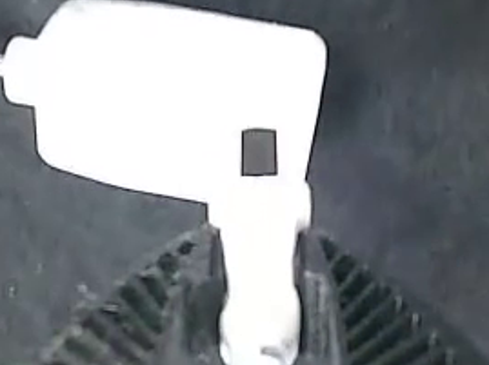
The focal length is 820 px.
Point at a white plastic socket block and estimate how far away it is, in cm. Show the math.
Position in the image: (146, 91)
Edge pixels: (4, 70), (314, 127)
Apparent span = √((314 - 4)² + (127 - 70)²) = 315 px
Actual span ≈ 5.7 cm
Depth = focal length × actual span / apparent span = 820 × 5.7 / 315 = 14.8 cm
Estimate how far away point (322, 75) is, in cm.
14.7
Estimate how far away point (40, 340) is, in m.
0.21
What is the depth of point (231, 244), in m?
0.12
